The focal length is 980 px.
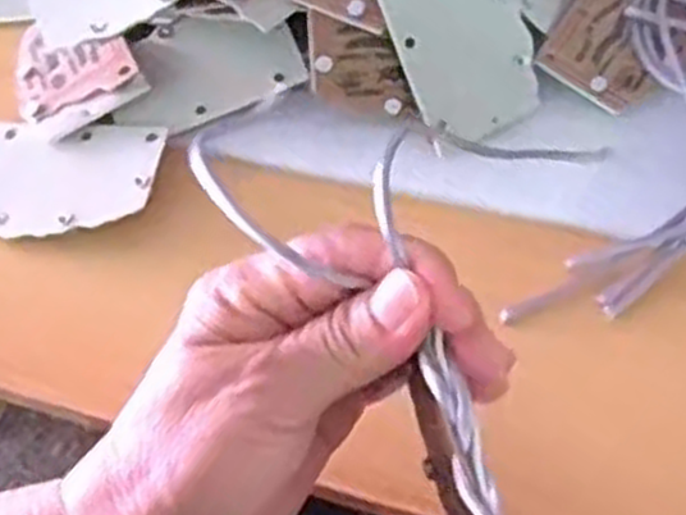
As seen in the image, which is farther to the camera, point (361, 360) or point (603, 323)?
point (603, 323)

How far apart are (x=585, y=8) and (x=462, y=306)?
225 mm

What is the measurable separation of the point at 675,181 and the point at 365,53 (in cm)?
13.5

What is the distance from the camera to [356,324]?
0.264m

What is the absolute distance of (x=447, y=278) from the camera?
261mm

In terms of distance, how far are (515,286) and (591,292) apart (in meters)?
0.029

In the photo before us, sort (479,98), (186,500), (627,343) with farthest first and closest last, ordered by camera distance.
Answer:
1. (479,98)
2. (627,343)
3. (186,500)

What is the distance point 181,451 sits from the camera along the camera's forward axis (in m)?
0.255

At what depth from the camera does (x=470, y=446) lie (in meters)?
0.254

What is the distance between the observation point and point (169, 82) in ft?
1.380

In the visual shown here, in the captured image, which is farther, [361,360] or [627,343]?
[627,343]

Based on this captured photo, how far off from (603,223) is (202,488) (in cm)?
20.9

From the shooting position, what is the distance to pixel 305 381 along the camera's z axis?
0.261 metres

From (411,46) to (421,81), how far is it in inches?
0.58

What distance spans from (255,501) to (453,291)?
79mm

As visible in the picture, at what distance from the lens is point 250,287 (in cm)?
27.2

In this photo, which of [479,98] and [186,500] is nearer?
[186,500]

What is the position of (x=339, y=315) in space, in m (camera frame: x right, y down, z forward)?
(-0.001, 0.016, 0.267)

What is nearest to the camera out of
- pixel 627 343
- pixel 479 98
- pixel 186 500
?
pixel 186 500

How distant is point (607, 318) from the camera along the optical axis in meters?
0.375

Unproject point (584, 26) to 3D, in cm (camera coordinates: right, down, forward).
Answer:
(10.5, -10.1, 43.0)

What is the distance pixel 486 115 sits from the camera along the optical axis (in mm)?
414

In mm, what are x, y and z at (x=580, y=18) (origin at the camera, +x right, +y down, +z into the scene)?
(103, -104, 432)
